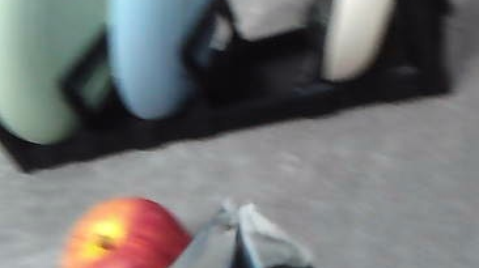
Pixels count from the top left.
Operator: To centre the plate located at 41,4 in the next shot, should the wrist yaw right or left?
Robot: left
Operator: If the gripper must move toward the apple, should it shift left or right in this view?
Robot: left
